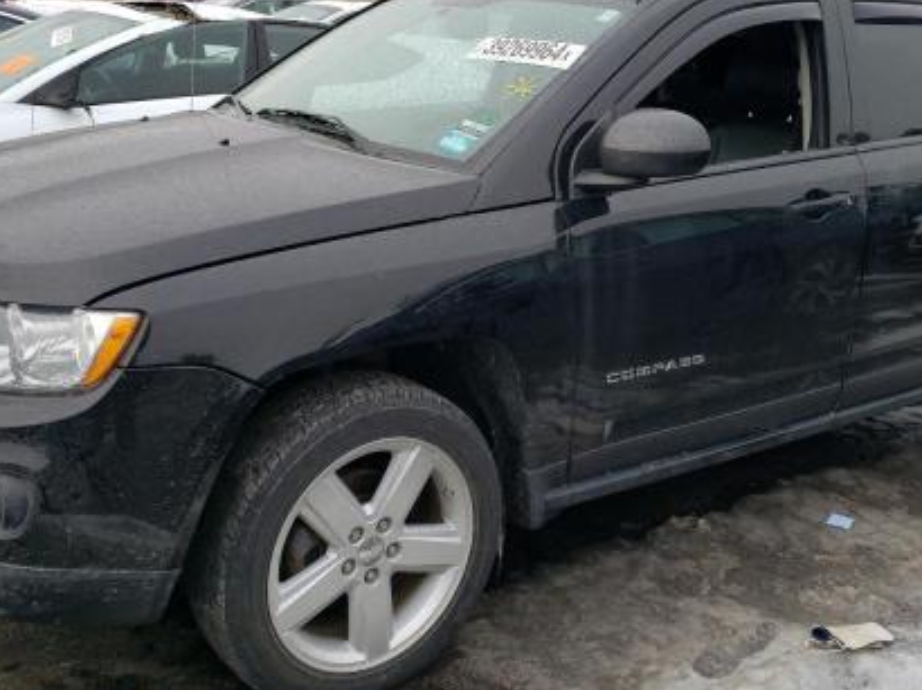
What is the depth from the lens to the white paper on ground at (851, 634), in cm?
305.5
